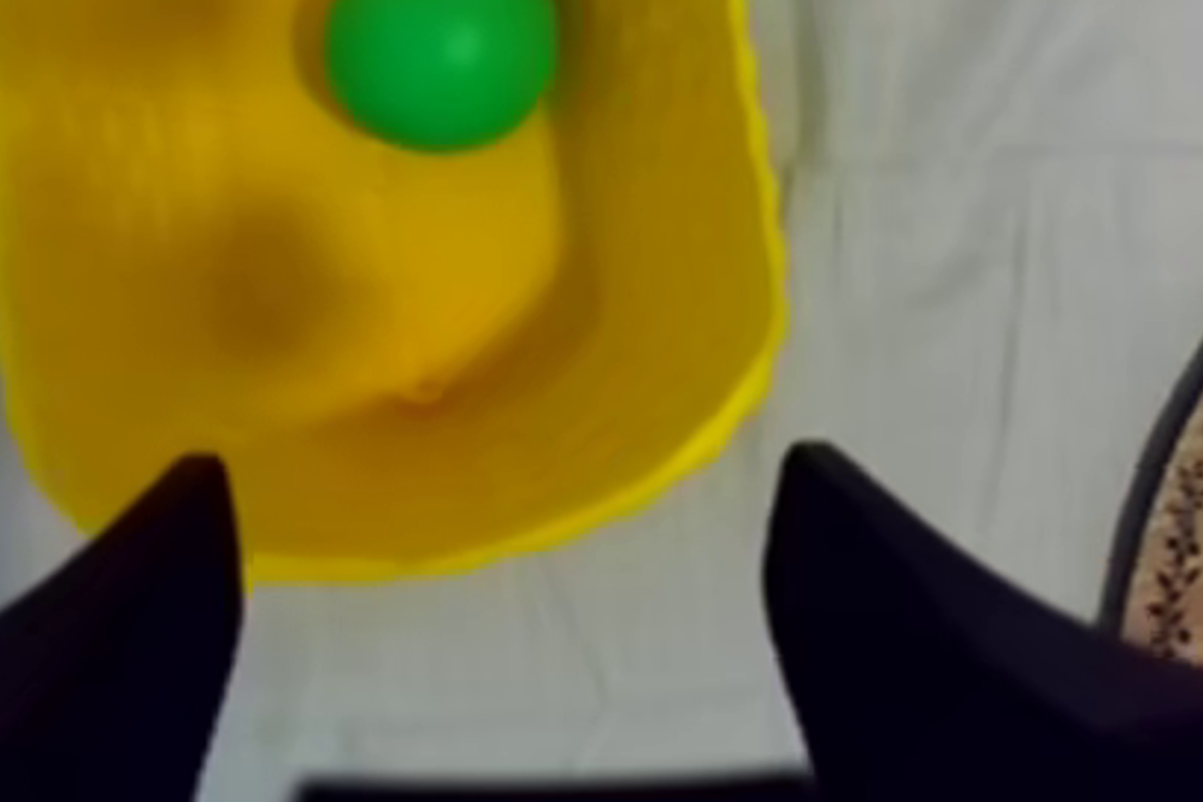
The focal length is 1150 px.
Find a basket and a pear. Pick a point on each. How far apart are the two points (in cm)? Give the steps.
Basket: at (679, 305), depth: about 30.7 cm
Pear: at (443, 22), depth: about 31.3 cm
Offset across the image: about 10.2 cm
Depth offset = 31.3 - 30.7 = 0.6 cm
Distance = sqrt(offset across the image^2 + depth offset^2) = sqrt(10.2^2 + 0.6^2) = 10.2 cm
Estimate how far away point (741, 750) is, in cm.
37.6
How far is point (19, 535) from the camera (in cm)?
37.5
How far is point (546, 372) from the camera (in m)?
0.359
